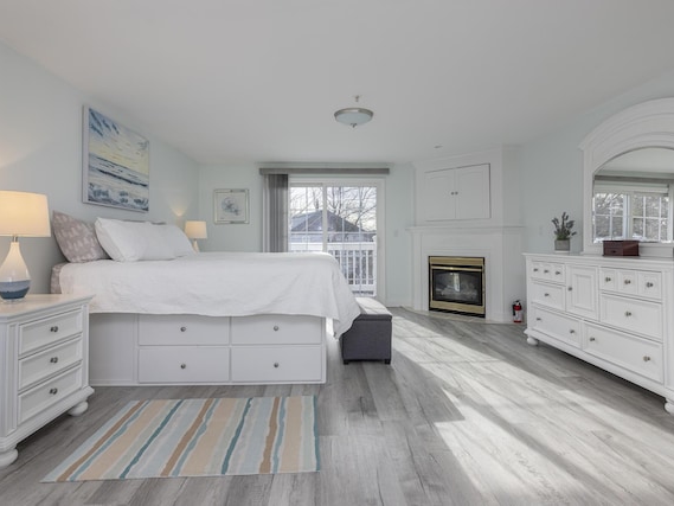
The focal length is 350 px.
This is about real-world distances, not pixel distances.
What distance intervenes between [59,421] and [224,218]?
3753 millimetres

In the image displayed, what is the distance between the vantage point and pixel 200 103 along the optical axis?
10.3 feet

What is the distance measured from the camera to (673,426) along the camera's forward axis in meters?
1.90

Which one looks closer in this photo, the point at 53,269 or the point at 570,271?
the point at 53,269

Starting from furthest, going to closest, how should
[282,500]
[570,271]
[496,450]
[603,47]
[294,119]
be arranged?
[294,119], [570,271], [603,47], [496,450], [282,500]

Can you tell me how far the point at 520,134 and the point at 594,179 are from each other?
3.48 feet

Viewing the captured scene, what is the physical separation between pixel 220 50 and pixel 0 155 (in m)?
1.50

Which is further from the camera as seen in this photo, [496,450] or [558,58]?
[558,58]

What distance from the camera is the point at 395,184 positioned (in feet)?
18.0

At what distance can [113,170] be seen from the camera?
321cm

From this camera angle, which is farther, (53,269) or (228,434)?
(53,269)

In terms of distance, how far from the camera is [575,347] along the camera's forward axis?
9.28ft

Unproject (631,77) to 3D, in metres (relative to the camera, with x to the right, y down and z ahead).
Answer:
(2.27, -1.35, 2.69)

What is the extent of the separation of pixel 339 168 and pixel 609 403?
166 inches

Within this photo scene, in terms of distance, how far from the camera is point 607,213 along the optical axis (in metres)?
3.15

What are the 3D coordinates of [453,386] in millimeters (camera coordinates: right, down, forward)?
(802, 925, 2430)

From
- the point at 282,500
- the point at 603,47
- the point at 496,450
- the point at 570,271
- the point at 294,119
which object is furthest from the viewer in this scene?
the point at 294,119

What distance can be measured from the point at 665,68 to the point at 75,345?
4.35m

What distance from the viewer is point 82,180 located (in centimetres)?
283

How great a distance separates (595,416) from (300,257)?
2207 millimetres

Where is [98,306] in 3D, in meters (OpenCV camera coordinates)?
(-1.55, 0.35, 2.30)

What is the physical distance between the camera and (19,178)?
229 centimetres

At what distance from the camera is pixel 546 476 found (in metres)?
1.49
